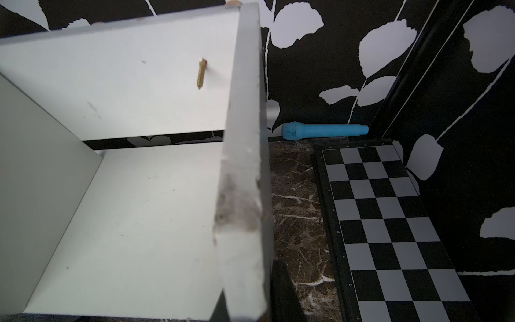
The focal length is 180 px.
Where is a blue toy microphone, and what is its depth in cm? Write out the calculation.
Position in the image: (323, 130)
Endpoints: (281, 131), (368, 131)
Size in pixels = 368 - 281 = 87 px
Real size ≈ 23.5 cm
Distance = focal length · real size / size in pixels = 180 · 23.5 / 87 = 48.6 cm
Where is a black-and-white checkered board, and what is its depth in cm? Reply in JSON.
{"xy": [390, 223], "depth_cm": 33.1}
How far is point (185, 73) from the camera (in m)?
0.119
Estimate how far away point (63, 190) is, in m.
0.163
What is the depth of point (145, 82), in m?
0.125
